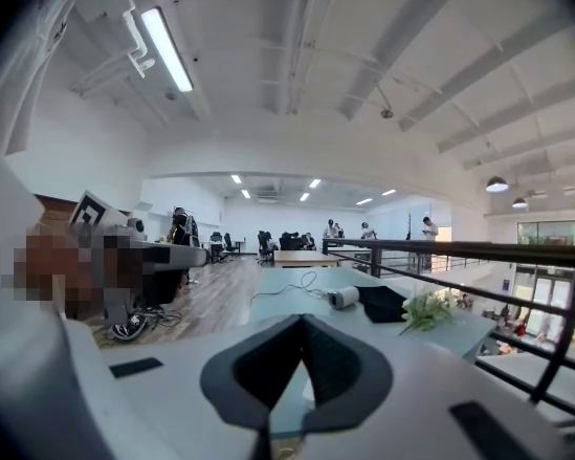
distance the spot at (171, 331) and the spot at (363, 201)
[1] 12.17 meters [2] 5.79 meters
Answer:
[2] 5.79 meters
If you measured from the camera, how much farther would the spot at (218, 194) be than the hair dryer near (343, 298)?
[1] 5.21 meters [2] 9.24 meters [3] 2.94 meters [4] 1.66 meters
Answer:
[1] 5.21 meters
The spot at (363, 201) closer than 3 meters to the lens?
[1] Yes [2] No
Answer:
[2] No
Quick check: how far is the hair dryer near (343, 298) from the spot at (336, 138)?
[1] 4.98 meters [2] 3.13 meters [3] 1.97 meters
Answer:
[2] 3.13 meters
